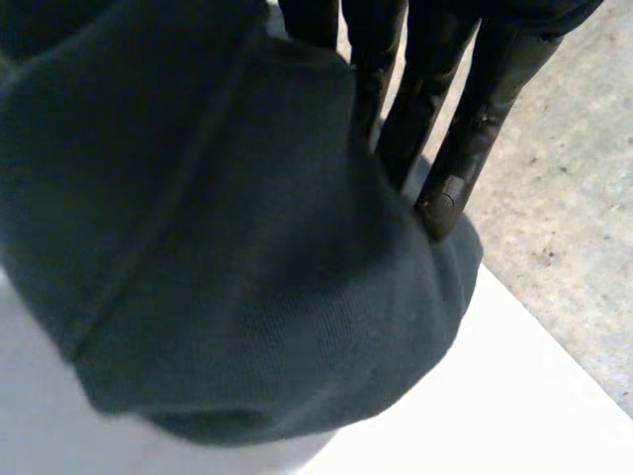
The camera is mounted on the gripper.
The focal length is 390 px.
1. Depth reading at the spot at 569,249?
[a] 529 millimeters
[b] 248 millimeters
[a] 529 millimeters
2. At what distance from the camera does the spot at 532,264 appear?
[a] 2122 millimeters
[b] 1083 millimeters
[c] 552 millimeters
[c] 552 millimeters
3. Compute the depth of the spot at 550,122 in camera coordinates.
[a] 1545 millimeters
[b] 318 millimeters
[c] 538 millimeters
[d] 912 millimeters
[c] 538 millimeters
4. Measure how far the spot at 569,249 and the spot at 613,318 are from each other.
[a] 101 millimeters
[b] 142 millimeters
[a] 101 millimeters
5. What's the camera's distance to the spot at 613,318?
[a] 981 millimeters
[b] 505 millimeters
[b] 505 millimeters
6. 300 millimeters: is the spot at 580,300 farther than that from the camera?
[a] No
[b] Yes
[b] Yes
